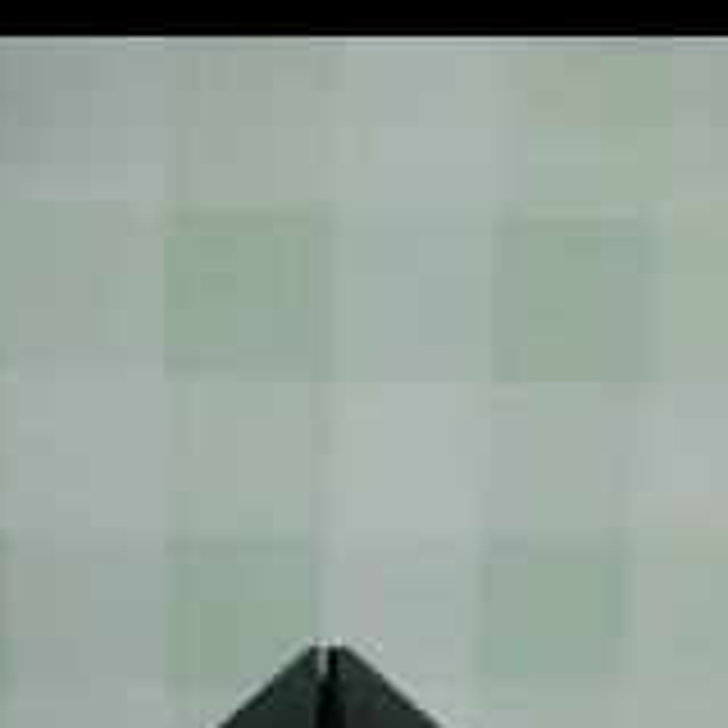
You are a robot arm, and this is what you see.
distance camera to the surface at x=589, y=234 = 0.280 meters
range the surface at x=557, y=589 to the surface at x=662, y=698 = 0.046 meters
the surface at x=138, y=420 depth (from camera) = 0.265 meters
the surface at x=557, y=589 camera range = 0.286 meters
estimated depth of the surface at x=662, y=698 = 0.294 meters
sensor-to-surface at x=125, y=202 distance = 0.260 meters
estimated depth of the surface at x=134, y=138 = 0.259 meters
